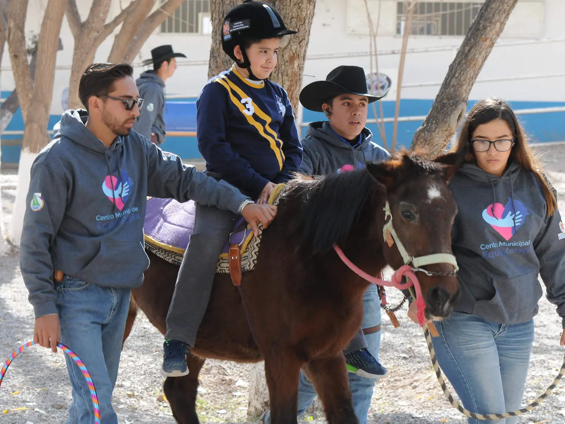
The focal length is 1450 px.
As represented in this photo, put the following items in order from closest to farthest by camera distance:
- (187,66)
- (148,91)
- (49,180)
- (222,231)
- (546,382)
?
(49,180) < (222,231) < (546,382) < (148,91) < (187,66)

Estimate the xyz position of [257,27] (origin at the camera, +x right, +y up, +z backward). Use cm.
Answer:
(-13, 93, -732)

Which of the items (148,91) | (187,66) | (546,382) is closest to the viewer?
(546,382)

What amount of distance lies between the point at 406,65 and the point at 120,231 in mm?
26968

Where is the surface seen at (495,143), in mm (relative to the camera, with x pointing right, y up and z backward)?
(938, 304, -6398)

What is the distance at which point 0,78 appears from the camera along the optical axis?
3163 cm

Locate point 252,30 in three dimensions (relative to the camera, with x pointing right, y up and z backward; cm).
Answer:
(-15, 91, -730)

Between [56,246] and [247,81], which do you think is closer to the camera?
[56,246]

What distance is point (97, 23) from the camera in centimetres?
1764

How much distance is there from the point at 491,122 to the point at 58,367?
18.0 ft

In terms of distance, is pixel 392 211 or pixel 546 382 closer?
pixel 392 211

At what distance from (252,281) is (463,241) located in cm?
110

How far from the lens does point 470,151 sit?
664cm

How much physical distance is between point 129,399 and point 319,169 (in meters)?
2.80

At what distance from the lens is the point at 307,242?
22.4ft

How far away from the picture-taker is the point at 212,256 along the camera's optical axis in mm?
7125

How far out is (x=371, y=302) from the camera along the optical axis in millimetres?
8312

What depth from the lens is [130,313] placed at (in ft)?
29.2

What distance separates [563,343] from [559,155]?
84.3 feet

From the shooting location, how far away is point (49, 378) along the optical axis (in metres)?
10.5

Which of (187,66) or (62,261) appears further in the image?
(187,66)

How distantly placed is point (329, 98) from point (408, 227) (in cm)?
262

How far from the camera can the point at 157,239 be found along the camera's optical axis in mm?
7889
